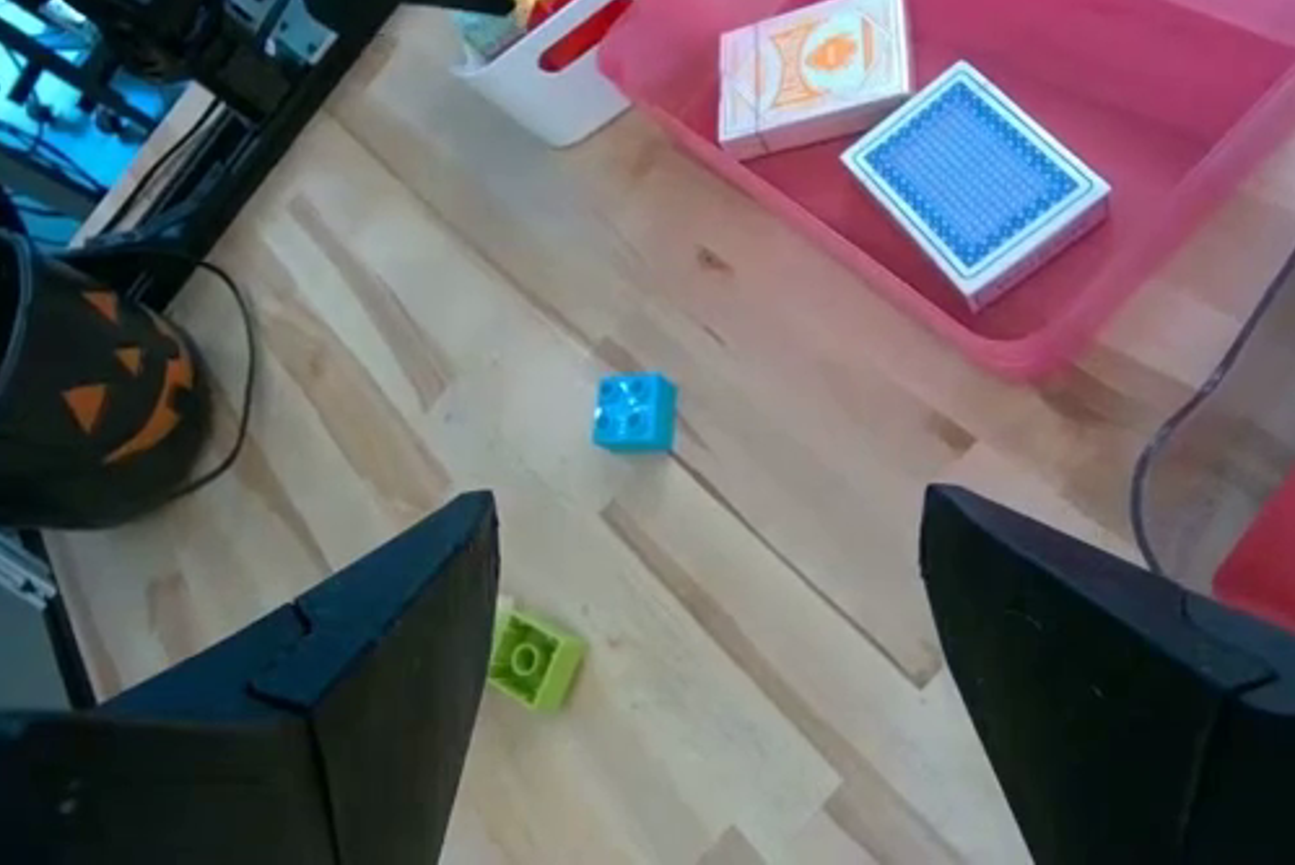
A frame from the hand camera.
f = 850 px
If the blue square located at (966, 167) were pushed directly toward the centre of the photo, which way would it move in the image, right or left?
left
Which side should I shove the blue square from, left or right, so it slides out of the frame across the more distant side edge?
right
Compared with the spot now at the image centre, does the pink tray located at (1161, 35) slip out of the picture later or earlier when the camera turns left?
earlier
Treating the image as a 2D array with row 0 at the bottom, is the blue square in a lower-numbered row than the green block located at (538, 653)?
no
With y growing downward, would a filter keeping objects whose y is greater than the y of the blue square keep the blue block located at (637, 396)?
yes
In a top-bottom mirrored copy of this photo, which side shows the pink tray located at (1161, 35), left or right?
right
